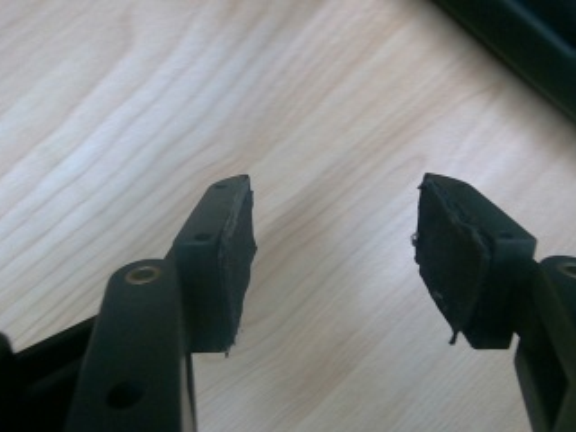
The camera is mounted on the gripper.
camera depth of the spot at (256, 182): 0.168 m
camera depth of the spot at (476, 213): 0.084 m
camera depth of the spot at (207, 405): 0.165 m
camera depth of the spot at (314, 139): 0.169 m
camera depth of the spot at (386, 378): 0.166 m
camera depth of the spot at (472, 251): 0.078 m
